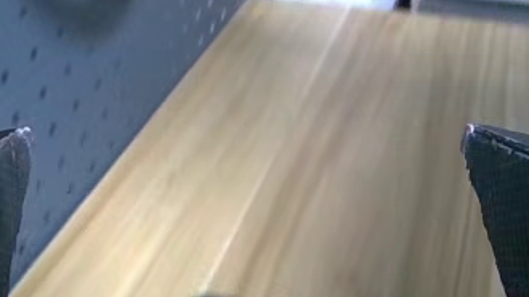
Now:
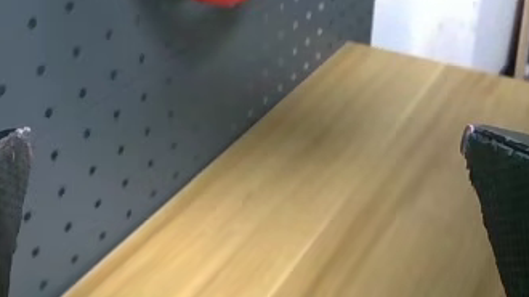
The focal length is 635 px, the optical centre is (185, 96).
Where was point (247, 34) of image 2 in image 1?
[146, 4]
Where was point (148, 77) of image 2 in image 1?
[45, 70]
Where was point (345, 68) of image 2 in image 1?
[251, 24]
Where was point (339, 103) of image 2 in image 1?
[250, 63]
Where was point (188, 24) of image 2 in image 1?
[80, 6]
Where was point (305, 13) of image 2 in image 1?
out of view
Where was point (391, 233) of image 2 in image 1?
[321, 193]
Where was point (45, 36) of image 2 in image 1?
out of view
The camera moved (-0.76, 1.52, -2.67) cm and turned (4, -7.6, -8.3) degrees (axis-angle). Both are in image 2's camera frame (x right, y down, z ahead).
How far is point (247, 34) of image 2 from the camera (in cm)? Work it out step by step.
Same point in image 1: (146, 4)
Lens distortion: small
Without the rotation = (146, 4) rotated by (-4, 7.6, 8.3) degrees = (241, 50)
Disparity in y = 50 - 34 = 16 px
Pixels from centre = 50 - 96 = -46 px
Depth = (focal length * move down - pixels from centre * move ahead) / disparity = (635 * 1.52 - (-46) * (-2.67)) / 16 = (965.2 - 122.82) / 16 = 842.38 / 16 = 52.6 cm
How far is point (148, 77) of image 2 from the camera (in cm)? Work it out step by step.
Same point in image 1: (45, 70)
Lens distortion: small
Without the rotation = (45, 70) rotated by (-4, 7.6, 8.3) degrees = (133, 101)
Disparity in y = 101 - 77 = 24 px
Pixels from centre = 101 - 96 = 5 px
Depth = (focal length * move down - pixels from centre * move ahead) / disparity = (635 * 1.52 - 5 * (-2.67)) / 24 = (965.2 - (-13.35)) / 24 = 978.55 / 24 = 40.8 cm
